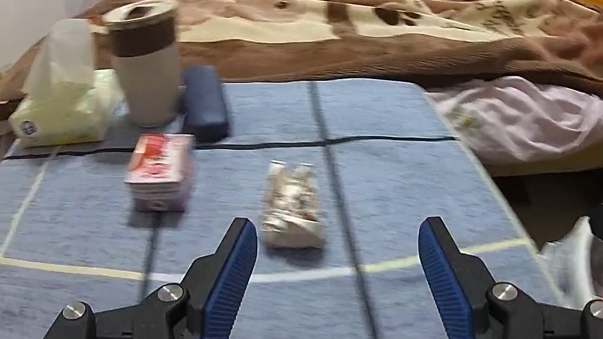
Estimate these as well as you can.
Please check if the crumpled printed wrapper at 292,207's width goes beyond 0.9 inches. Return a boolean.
true

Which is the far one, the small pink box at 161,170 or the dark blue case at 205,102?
dark blue case

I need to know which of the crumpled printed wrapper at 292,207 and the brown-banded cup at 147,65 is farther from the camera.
brown-banded cup

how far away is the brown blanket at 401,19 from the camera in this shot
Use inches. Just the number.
35.7

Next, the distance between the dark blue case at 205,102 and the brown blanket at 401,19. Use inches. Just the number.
26.7

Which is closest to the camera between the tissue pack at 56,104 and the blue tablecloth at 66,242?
blue tablecloth

